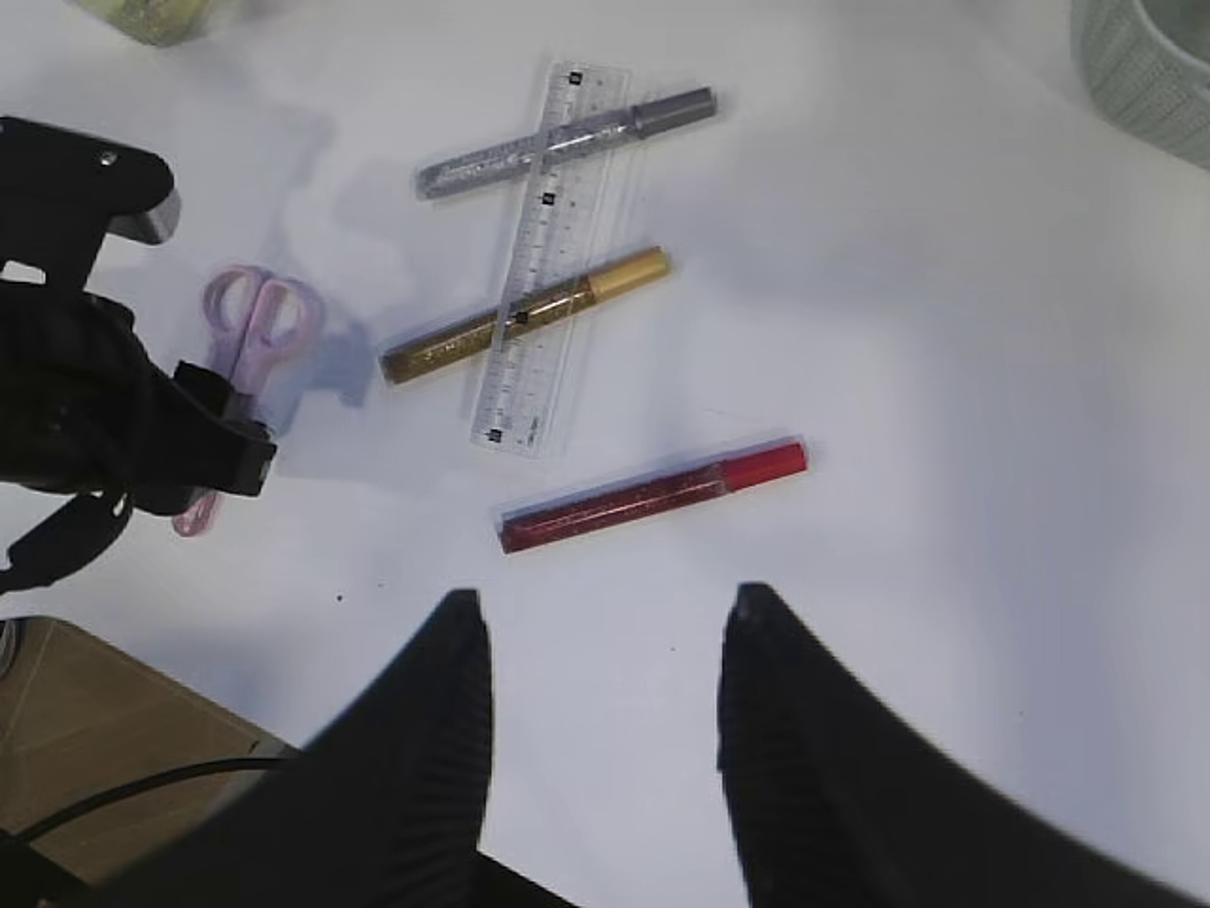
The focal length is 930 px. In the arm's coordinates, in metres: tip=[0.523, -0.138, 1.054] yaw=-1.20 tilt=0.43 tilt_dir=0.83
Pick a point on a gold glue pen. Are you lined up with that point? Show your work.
Gold glue pen: pixel (520, 314)
Spot straight below the gripper: (715, 453)
Error right in the picture ≈ -0.081 m
Error up in the picture ≈ 0.057 m
Picture right, in the arm's axes = (cos(yaw), sin(yaw)) = (cos(-1.20), sin(-1.20)) = (0.362, -0.932)
Picture up, in the arm's axes = (-sin(yaw), cos(yaw)) = (0.932, 0.362)
Move = error right * picture right + error up * picture up = -0.081 * (0.362, -0.932) + 0.057 * (0.932, 0.362) = (0.024, 0.096) m
Target = tip + move = (0.523, -0.138) + (0.024, 0.096) = (0.547, -0.042) m
Length of the move = sqrt(0.024^2 + 0.096^2) = 0.099 m
Lined up (within 0.02 m)? 0.099 >= 0.02, so no
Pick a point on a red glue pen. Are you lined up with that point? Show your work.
Red glue pen: pixel (653, 492)
Spot straight below the gripper: (715, 453)
Error right in the picture ≈ -0.024 m
Error up in the picture ≈ -0.015 m
Picture right, in the arm's axes = (cos(yaw), sin(yaw)) = (cos(-1.20), sin(-1.20)) = (0.362, -0.932)
Picture up, in the arm's axes = (-sin(yaw), cos(yaw)) = (0.932, 0.362)
Move = error right * picture right + error up * picture up = -0.024 * (0.362, -0.932) + (-0.015) * (0.932, 0.362) = (-0.023, 0.017) m
Target = tip + move = (0.523, -0.138) + (-0.023, 0.017) = (0.500, -0.121) m
Length of the move = sqrt((-0.023)^2 + 0.017^2) = 0.029 m
Lined up (within 0.02 m)? 0.029 >= 0.02, so no
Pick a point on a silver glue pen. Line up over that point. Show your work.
Silver glue pen: pixel (570, 139)
Spot straight below the gripper: (715, 453)
Error right in the picture ≈ -0.061 m
Error up in the picture ≈ 0.130 m
Picture right, in the arm's axes = (cos(yaw), sin(yaw)) = (cos(-1.20), sin(-1.20)) = (0.362, -0.932)
Picture up, in the arm's axes = (-sin(yaw), cos(yaw)) = (0.932, 0.362)
Move = error right * picture right + error up * picture up = -0.061 * (0.362, -0.932) + 0.130 * (0.932, 0.362) = (0.099, 0.104) m
Target = tip + move = (0.523, -0.138) + (0.099, 0.104) = (0.622, -0.034) m
Length of the move = sqrt(0.099^2 + 0.104^2) = 0.144 m
Already lined up (within 0.02 m)? 0.144 >= 0.02, so no
